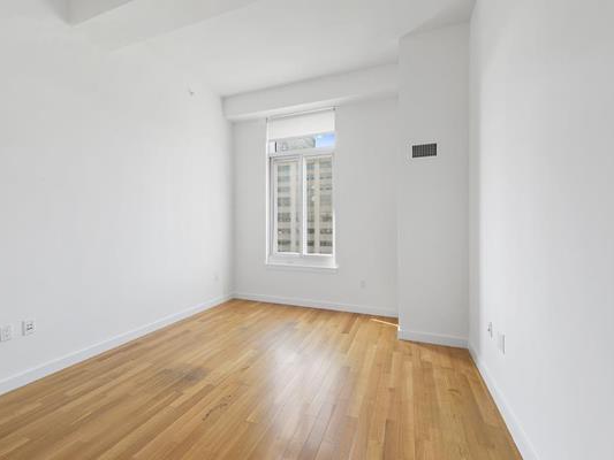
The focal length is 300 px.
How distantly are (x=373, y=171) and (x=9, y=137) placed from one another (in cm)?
361

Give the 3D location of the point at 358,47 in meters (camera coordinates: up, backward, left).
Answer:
(2.00, -3.35, -0.56)

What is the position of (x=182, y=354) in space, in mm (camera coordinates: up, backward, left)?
(-1164, -2796, 1164)

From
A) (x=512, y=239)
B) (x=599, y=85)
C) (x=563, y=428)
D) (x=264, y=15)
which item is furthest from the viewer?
(x=264, y=15)

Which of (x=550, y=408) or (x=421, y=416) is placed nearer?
(x=550, y=408)

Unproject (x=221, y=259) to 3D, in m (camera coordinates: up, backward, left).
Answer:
(-0.45, -4.60, 1.31)

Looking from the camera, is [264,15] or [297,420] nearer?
[297,420]

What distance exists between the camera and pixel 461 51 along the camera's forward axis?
2974 mm

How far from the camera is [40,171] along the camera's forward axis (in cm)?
235

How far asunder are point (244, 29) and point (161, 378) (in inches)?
128

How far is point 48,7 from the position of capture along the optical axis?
239 cm

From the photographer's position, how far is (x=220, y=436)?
1.70 metres

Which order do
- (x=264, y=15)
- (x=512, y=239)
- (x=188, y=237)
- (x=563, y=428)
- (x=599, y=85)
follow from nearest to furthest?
1. (x=599, y=85)
2. (x=563, y=428)
3. (x=512, y=239)
4. (x=264, y=15)
5. (x=188, y=237)

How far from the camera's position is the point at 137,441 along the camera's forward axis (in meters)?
1.65

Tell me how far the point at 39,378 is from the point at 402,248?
3.35 m

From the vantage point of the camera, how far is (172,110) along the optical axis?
3647 millimetres

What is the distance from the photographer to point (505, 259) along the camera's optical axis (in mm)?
1911

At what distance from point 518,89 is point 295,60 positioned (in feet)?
8.57

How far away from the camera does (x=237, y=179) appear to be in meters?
4.85

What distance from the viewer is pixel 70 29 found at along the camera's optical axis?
2532mm

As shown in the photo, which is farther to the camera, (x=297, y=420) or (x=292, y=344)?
(x=292, y=344)

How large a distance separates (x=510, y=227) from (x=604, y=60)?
1.02 metres

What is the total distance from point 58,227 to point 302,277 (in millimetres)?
2918
